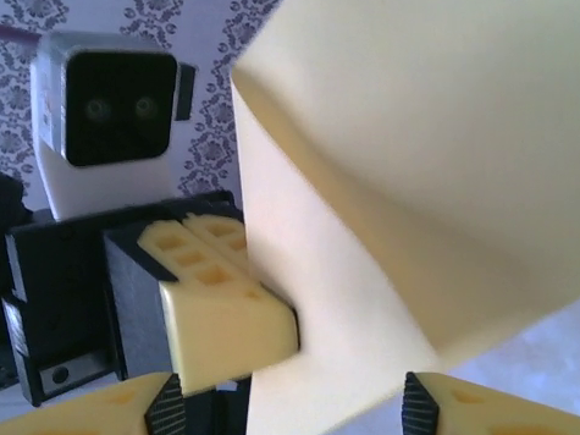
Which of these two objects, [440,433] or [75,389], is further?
[75,389]

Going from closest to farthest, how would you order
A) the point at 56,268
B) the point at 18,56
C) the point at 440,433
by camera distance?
1. the point at 440,433
2. the point at 56,268
3. the point at 18,56

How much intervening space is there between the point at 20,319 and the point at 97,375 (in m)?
0.039

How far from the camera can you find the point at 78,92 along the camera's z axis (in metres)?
0.159

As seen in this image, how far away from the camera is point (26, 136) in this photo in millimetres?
628

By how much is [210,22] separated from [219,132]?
6.15 inches

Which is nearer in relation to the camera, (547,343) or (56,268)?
(56,268)

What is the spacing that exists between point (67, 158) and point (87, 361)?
0.076m

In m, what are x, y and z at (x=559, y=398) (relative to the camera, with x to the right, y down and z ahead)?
(0.146, 0.098, 0.258)

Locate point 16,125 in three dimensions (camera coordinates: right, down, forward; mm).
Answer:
(-356, -120, 620)

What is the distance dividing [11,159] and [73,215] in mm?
538

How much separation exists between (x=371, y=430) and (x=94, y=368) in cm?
27.4

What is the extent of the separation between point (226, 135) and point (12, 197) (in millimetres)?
522

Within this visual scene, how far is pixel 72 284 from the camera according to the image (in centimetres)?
16.9

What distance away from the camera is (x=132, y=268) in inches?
5.81

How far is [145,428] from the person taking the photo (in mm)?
75

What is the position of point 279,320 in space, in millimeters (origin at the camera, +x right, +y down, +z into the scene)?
(-3, 29, 135)

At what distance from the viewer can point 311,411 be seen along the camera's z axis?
141 millimetres

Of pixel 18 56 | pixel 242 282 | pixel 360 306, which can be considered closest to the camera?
pixel 360 306

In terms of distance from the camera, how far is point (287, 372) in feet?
0.483

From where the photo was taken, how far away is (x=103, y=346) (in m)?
0.184

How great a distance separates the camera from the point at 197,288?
0.137m

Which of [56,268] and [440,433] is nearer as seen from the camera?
[440,433]
